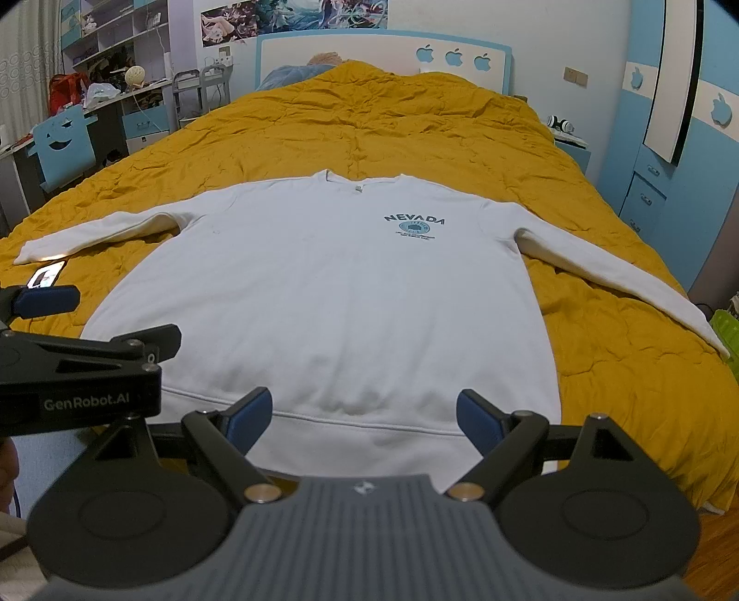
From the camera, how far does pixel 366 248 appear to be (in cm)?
45.8

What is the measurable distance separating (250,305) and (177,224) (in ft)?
0.970

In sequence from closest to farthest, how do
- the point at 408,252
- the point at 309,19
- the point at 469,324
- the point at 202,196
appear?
1. the point at 469,324
2. the point at 408,252
3. the point at 202,196
4. the point at 309,19

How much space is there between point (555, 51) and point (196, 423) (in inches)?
95.77

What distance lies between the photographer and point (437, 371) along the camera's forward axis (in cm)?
28.8

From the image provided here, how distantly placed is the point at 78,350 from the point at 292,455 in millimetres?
177

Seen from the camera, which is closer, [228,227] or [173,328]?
[173,328]

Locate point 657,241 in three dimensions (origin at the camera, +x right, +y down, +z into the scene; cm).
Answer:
(153.3, -37.0, 130.9)

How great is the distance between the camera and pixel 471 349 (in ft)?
1.008

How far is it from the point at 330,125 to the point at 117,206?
803 millimetres

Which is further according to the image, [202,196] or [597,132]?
[597,132]

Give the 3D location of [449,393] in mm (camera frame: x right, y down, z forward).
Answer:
(69, 67, 273)

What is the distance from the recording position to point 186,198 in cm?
63.3

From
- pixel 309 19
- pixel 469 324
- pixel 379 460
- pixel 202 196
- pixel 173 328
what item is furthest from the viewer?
pixel 309 19

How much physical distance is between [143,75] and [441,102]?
6.069 ft

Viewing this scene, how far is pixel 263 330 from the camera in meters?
0.314

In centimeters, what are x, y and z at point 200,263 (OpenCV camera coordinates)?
(-21.4, -6.2, 40.9)

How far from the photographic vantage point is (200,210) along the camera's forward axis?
55.8 centimetres

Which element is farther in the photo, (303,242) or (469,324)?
(303,242)

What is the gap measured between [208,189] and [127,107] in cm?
197.6

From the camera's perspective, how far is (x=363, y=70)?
1.437m

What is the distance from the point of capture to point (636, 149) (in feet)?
4.591

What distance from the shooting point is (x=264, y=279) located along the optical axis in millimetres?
386
